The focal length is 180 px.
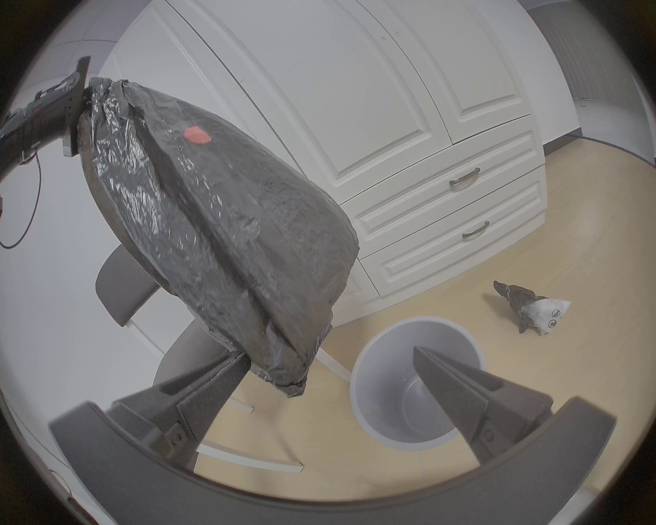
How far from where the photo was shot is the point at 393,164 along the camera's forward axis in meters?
0.408

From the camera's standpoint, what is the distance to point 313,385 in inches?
22.71

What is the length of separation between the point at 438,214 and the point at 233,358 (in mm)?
573

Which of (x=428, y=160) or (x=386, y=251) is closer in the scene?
(x=428, y=160)

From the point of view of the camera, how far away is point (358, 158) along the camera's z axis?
409 mm

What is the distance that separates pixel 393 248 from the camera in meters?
0.535

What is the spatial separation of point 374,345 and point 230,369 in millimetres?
317

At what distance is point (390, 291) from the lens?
0.627m

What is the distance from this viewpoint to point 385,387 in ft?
1.129

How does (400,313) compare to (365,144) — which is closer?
(365,144)

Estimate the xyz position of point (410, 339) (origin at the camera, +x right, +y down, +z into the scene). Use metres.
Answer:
(0.174, 0.159, 0.336)

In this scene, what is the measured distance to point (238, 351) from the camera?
3.33 inches

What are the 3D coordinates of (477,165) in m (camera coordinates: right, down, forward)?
(0.429, -0.280, 0.371)

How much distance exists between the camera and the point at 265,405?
593 millimetres

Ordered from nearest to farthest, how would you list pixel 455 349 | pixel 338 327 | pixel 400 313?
pixel 455 349 < pixel 400 313 < pixel 338 327

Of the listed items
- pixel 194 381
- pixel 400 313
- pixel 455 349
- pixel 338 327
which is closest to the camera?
pixel 194 381

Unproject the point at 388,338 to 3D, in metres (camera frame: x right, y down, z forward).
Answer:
(0.125, 0.154, 0.336)

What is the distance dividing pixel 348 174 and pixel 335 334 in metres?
0.615

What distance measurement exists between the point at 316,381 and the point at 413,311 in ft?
1.442

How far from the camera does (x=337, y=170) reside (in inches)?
16.84

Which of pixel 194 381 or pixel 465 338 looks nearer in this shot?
pixel 194 381

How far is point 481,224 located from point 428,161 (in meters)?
0.286

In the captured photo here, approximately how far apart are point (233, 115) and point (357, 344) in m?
0.838
